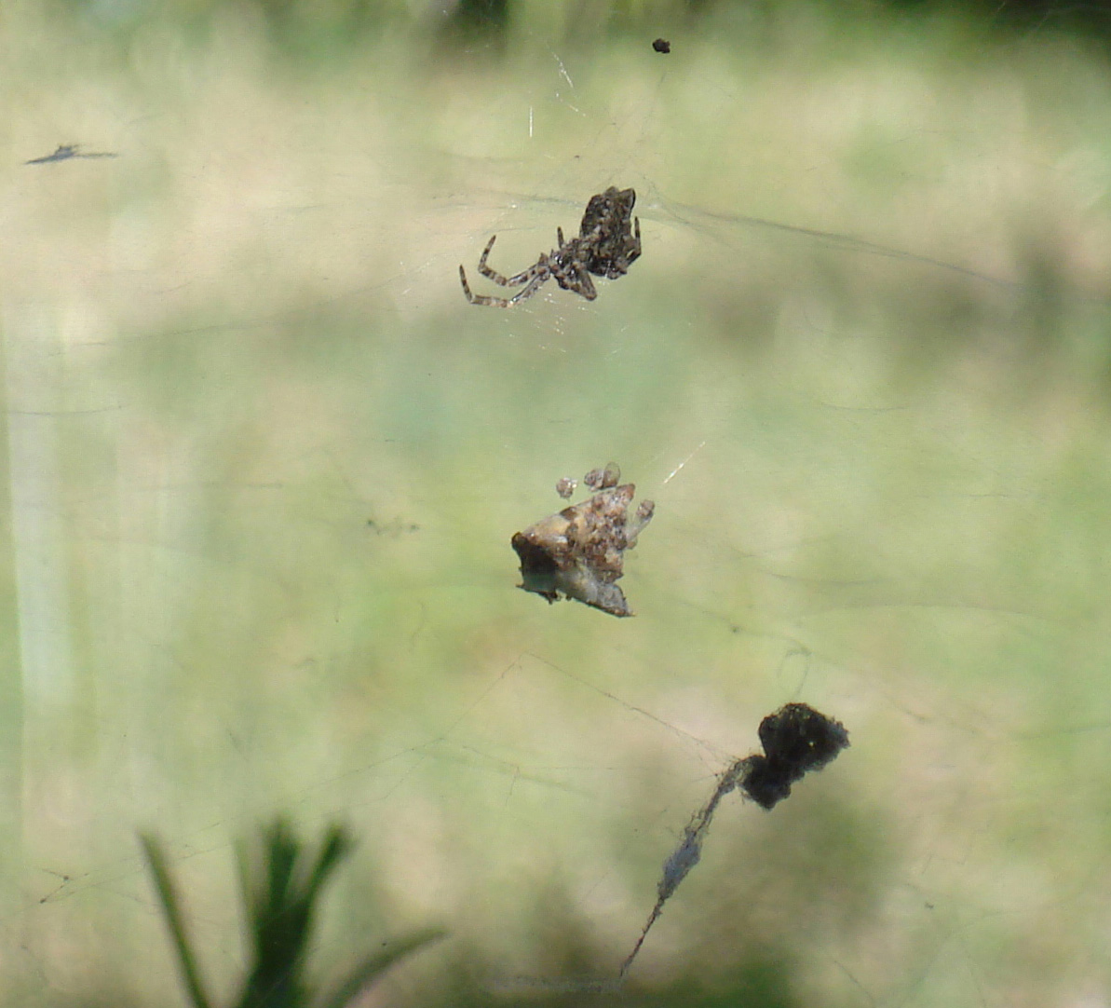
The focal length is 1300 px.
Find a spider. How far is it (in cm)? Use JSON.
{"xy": [575, 254], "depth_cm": 9.7}
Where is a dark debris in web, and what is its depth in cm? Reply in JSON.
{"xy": [757, 782], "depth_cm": 9.6}
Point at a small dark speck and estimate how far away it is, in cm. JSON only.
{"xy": [69, 155], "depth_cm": 10.0}
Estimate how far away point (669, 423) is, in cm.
9.6
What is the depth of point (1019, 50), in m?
0.10
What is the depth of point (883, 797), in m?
0.10
